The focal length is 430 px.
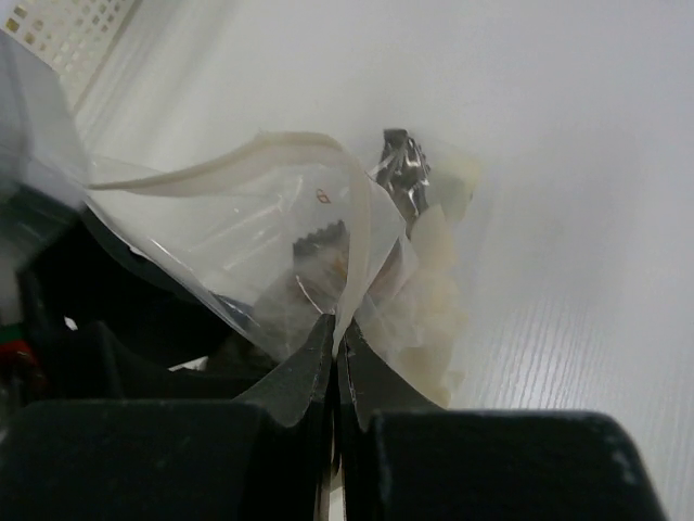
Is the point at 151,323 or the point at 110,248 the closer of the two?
the point at 110,248

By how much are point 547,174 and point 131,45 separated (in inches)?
13.65

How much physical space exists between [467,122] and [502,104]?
25 mm

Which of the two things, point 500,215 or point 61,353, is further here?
point 500,215

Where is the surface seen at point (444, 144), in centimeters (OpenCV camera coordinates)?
(6.6, -8.1, 28.9)

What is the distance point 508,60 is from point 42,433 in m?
0.327

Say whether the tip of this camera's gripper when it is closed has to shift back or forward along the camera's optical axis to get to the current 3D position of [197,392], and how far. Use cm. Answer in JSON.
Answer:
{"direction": "back", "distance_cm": 2.1}

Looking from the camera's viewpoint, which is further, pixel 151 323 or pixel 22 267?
pixel 151 323

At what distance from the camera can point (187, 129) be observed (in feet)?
1.091

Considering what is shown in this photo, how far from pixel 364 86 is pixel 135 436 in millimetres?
311

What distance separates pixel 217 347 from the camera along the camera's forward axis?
18.4 centimetres

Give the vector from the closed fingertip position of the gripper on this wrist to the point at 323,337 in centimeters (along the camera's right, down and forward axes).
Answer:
(-0.3, 0.0, -3.0)

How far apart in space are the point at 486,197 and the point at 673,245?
0.113 m

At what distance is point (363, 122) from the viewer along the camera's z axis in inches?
11.93

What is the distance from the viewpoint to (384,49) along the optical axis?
30.8 cm

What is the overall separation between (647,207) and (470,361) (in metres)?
0.144

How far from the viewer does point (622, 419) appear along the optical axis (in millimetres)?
244

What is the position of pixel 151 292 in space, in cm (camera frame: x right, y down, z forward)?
(-7.0, 1.0, 15.1)

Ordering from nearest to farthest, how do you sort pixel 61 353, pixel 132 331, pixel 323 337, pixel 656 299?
pixel 61 353 → pixel 323 337 → pixel 132 331 → pixel 656 299

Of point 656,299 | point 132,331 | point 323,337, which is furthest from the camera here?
point 656,299

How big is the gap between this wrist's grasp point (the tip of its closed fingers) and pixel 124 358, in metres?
0.071

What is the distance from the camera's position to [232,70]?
0.332 metres

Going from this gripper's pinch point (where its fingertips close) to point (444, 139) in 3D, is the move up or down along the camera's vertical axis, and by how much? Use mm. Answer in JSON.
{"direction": "up", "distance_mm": 105}

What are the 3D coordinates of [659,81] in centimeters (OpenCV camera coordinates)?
(19.9, -11.6, 26.7)

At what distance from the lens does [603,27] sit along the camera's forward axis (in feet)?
0.913

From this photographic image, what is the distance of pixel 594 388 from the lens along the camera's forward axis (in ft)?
0.818

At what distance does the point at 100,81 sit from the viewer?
1.171 ft
